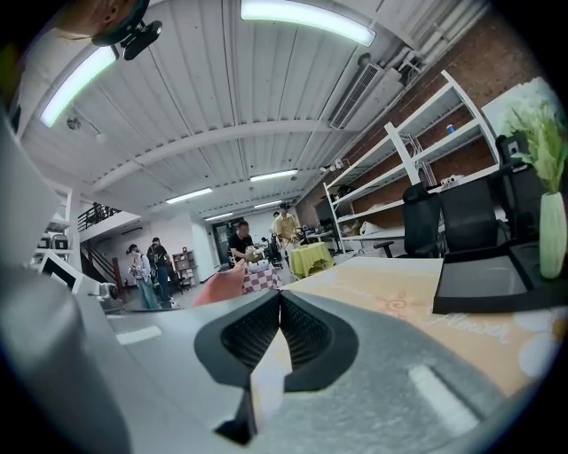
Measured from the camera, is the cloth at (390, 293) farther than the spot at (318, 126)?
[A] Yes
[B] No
B
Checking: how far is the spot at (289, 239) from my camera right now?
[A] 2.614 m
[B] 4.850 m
A
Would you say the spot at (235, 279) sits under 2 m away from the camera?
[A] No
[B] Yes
B
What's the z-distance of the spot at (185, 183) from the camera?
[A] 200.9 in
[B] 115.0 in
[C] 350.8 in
B
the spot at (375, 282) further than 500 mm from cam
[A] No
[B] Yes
A
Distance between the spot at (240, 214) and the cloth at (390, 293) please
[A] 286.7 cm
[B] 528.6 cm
B
